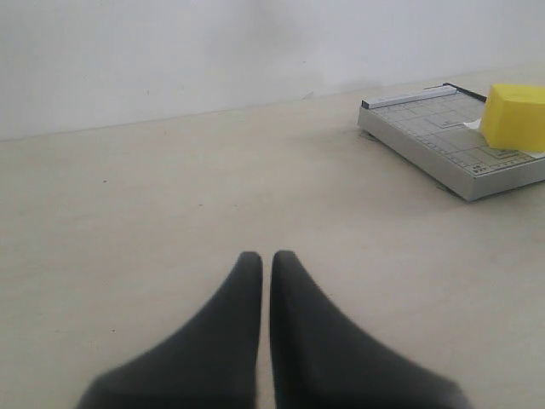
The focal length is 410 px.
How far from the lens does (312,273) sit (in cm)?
37.6

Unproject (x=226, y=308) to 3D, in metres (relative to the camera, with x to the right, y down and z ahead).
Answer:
(-0.008, 0.025, 0.083)

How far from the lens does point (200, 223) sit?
17.25 inches

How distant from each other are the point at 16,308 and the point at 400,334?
1.032 feet

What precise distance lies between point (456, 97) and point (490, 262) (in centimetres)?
33.2

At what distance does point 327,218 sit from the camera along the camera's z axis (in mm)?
445

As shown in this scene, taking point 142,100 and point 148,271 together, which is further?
point 142,100

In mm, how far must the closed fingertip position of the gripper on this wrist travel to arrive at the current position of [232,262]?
274

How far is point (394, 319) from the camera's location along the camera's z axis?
0.334 meters

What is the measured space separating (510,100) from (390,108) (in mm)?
163

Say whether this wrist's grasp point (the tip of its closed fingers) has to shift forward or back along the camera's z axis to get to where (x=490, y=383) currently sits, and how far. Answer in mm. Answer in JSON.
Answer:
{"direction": "forward", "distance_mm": 168}

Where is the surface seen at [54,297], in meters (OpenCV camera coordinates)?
(-0.181, 0.096, 0.355)

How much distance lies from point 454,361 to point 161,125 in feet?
1.662

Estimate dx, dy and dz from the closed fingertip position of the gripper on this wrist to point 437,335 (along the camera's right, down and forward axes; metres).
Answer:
(0.133, 0.088, 0.201)

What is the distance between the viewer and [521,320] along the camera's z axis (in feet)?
1.095

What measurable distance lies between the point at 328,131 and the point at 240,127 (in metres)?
0.135

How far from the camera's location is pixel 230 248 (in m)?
0.406

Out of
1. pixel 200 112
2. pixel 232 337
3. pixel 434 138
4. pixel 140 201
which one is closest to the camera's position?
pixel 232 337

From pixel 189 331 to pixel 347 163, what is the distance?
49.0 cm

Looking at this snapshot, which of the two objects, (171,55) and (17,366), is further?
(171,55)

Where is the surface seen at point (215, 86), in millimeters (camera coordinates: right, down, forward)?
(-83, -162, 669)

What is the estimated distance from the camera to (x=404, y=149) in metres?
0.538

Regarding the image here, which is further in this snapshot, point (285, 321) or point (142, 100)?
point (142, 100)

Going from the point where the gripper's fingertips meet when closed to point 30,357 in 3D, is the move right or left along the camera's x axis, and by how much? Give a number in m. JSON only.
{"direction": "left", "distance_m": 0.176}

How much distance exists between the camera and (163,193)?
0.486 m

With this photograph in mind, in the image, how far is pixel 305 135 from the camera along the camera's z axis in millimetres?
617

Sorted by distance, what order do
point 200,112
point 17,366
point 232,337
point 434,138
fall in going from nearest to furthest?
point 232,337
point 17,366
point 434,138
point 200,112
